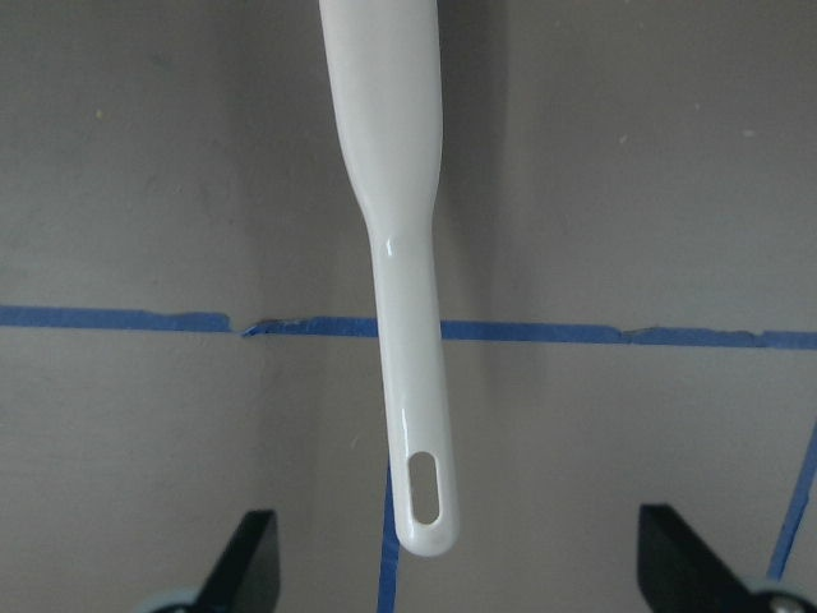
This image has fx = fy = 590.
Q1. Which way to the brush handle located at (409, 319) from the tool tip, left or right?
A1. Left.

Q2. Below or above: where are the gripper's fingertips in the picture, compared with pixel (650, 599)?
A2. Above.

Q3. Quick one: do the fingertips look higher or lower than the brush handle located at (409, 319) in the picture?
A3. Lower.

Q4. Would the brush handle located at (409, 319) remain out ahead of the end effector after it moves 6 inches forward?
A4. No.

